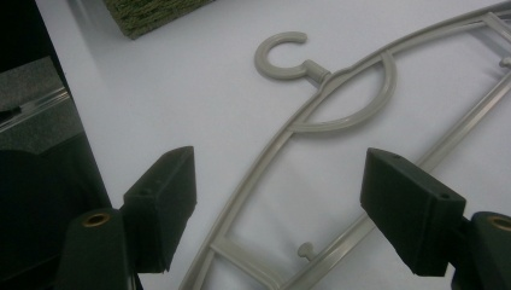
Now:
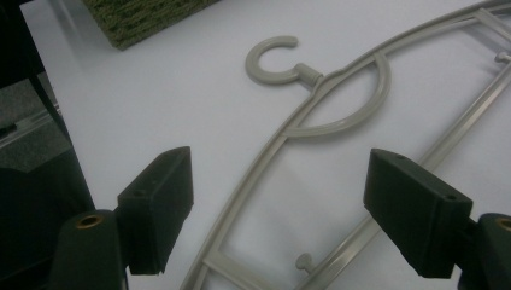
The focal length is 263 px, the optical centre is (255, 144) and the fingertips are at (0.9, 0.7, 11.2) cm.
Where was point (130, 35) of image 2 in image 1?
[142, 25]
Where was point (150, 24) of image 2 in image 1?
[161, 14]
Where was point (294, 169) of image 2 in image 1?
[298, 164]
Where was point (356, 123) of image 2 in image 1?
[360, 121]
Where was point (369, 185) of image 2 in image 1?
[365, 183]
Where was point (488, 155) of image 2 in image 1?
[487, 156]
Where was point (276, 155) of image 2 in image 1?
[281, 149]
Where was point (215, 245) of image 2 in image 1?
[221, 232]
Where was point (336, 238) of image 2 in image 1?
[336, 230]
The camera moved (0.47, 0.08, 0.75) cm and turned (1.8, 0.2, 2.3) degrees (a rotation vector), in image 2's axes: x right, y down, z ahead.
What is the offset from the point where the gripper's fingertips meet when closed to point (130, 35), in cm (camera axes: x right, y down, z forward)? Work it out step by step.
In image 1: (142, 25)
Lens distortion: small
With the camera's turn undone = (142, 25) rotated by (-1.8, -0.2, -2.3) degrees = (138, 39)
Parallax in x = 138 - 130 = 8 px, too small to triangulate
Depth by eye ≈ 28.8 cm
Right of the camera = (x - centre x) * depth / focal length = (130 - 255) * 28.8 / 263 = -13.7 cm
Down from the camera = (y - centre y) * depth / focal length = (35 - 144) * 28.8 / 263 = -11.9 cm
Offset = (right, down, depth) - fingertips = (-13.7, -11.9, 28.8) - (0.9, 0.7, 11.2) = (-14.6, -12.6, 17.6) cm
Would the fingertips close on that exact spot? no
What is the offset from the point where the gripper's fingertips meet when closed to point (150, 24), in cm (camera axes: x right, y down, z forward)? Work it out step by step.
In image 1: (161, 14)
Lens distortion: small
With the camera's turn undone = (161, 14) rotated by (-1.8, -0.2, -2.3) degrees = (156, 28)
Parallax in x = 156 - 150 = 6 px, too small to triangulate
Depth by eye ≈ 29.1 cm
Right of the camera = (x - centre x) * depth / focal length = (150 - 255) * 29.1 / 263 = -11.6 cm
Down from the camera = (y - centre y) * depth / focal length = (24 - 144) * 29.1 / 263 = -13.3 cm
Offset = (right, down, depth) - fingertips = (-11.6, -13.3, 29.1) - (0.9, 0.7, 11.2) = (-12.5, -14.0, 17.9) cm
Would the fingertips close on that exact spot? no
